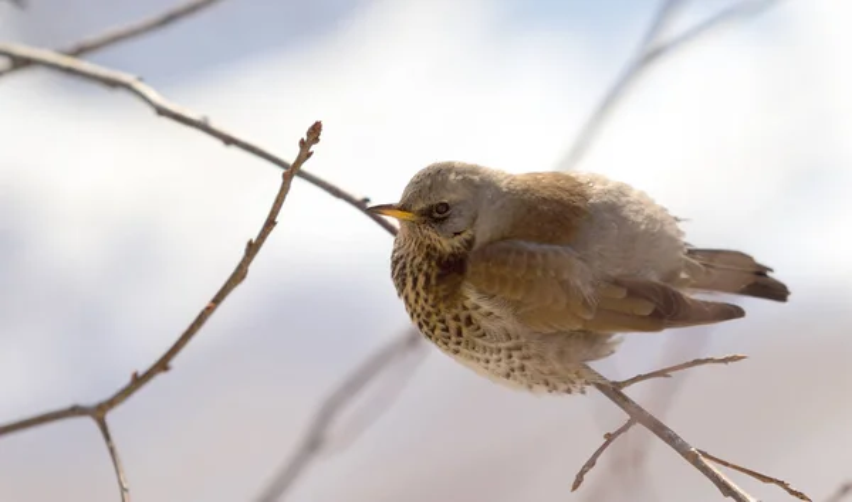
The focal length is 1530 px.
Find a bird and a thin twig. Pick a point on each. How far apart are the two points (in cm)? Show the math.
Bird: pixel (551, 271), depth ~ 79.8 cm
Thin twig: pixel (678, 369), depth ~ 74.2 cm
Offset across the image ~ 7.3 cm
Depth offset = 79.8 - 74.2 = 5.6 cm
Total distance = sqrt(offset across the image**2 + depth offset**2) = sqrt(7.3**2 + 5.6**2) = 9.2 cm
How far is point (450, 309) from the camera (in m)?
0.821
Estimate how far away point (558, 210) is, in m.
0.809
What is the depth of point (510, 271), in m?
0.799
